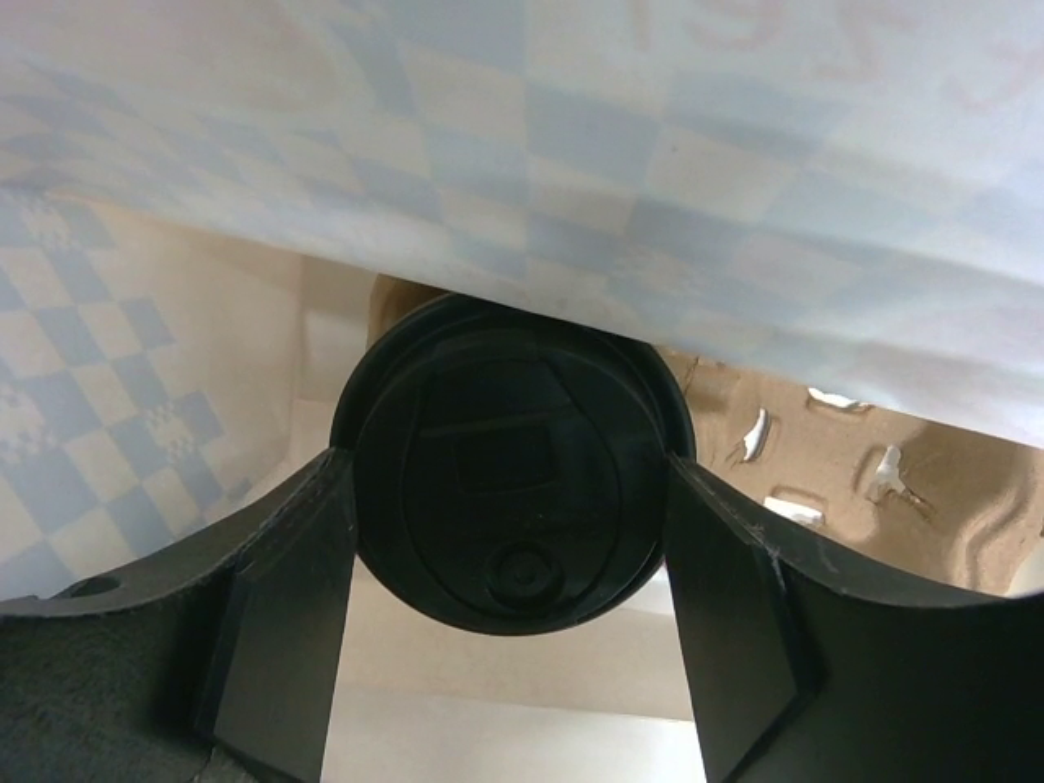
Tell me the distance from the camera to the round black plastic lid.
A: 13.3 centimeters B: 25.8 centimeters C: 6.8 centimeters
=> A
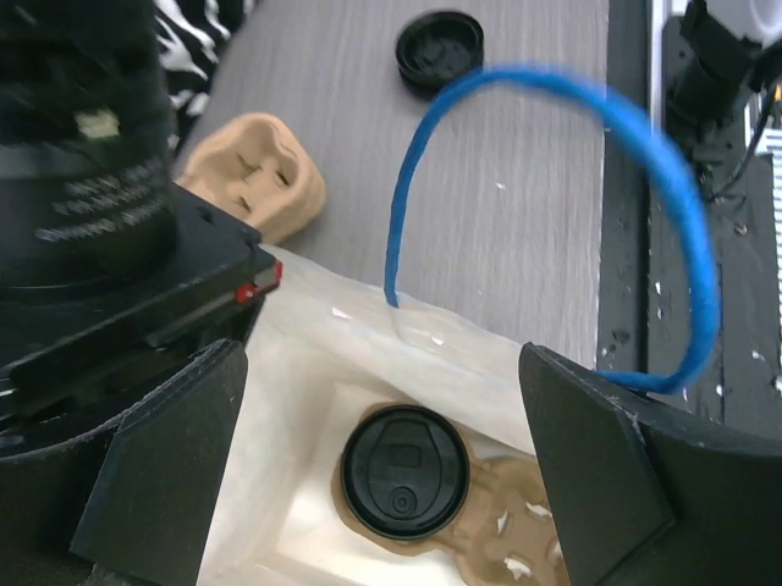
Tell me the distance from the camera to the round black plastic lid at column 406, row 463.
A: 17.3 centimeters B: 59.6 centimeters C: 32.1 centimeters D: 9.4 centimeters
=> C
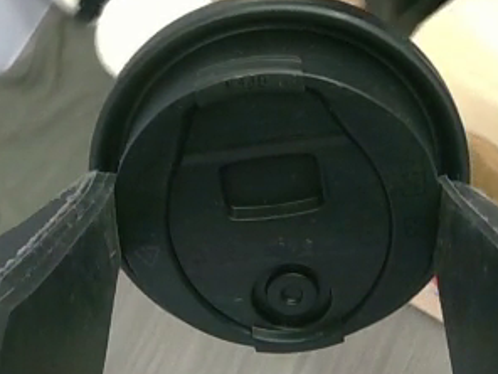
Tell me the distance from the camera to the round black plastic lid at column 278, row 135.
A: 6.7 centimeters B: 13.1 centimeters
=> B
